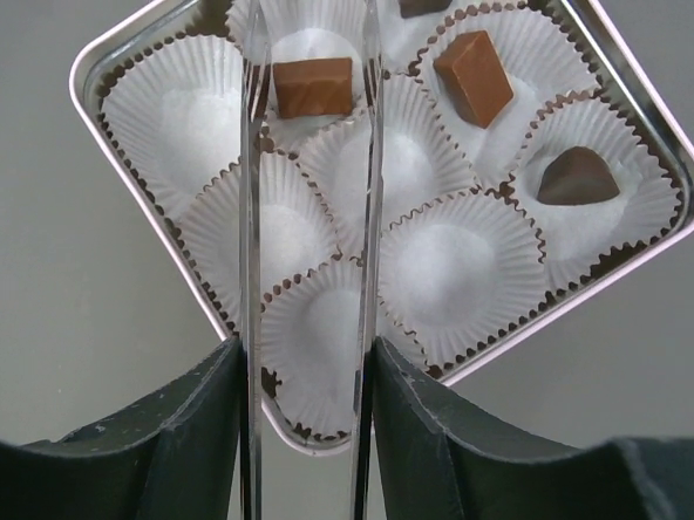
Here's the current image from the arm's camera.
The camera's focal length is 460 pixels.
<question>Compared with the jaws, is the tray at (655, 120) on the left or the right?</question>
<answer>right</answer>
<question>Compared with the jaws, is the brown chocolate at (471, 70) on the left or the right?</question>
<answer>right</answer>
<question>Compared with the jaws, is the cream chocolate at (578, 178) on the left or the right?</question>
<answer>right</answer>
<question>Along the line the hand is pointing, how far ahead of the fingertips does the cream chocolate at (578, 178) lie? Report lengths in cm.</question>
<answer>7.6 cm</answer>
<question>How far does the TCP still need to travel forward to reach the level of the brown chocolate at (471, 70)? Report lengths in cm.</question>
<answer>10.9 cm</answer>
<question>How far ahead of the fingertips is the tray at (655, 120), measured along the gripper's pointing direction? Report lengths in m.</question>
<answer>0.072 m</answer>
